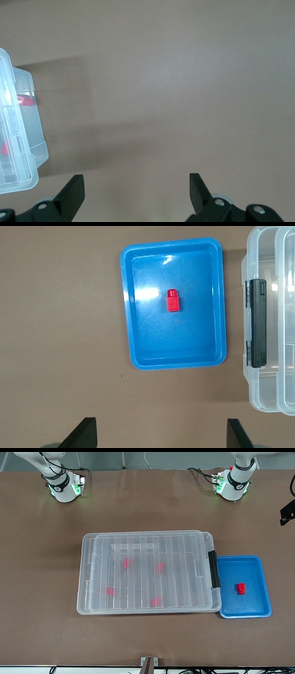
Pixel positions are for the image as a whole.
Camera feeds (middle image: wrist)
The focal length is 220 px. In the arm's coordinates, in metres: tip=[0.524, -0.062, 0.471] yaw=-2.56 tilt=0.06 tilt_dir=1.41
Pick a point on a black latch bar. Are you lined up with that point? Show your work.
Black latch bar: at (256, 322)
Going straight down, the gripper lands at: (178, 347)
Error right in the image ≈ 0.162 m
Error up in the image ≈ 0.070 m
Image right, in the arm's axes = (cos(yaw), sin(yaw)) = (cos(-2.56), sin(-2.56)) = (-0.836, -0.549)
Image up, in the arm's axes = (-sin(yaw), cos(yaw)) = (0.549, -0.836)
Move = error right · image right + error up · image up = 0.162 · (-0.836, -0.549) + 0.070 · (0.549, -0.836) = (-0.097, -0.147) m
New position = tip + move = (0.524, -0.062) + (-0.097, -0.147) = (0.427, -0.209) m
Distance to move = √((-0.097)² + (-0.147)²) = 0.176 m
Lined up (within 0.02 m)? 0.176 ≥ 0.02, so no
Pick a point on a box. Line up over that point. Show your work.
Box: at (259, 391)
Going straight down, the gripper lands at: (178, 347)
Error right in the image ≈ 0.183 m
Error up in the image ≈ -0.083 m
Image right, in the arm's axes = (cos(yaw), sin(yaw)) = (cos(-2.56), sin(-2.56)) = (-0.836, -0.549)
Image up, in the arm's axes = (-sin(yaw), cos(yaw)) = (0.549, -0.836)
Move = error right · image right + error up · image up = 0.183 · (-0.836, -0.549) + (-0.083) · (0.549, -0.836) = (-0.199, -0.031) m
New position = tip + move = (0.524, -0.062) + (-0.199, -0.031) = (0.325, -0.093) m
Distance to move = √((-0.199)² + (-0.031)²) = 0.201 m
Lined up before moving (within 0.02 m)? 0.201 ≥ 0.02, so no
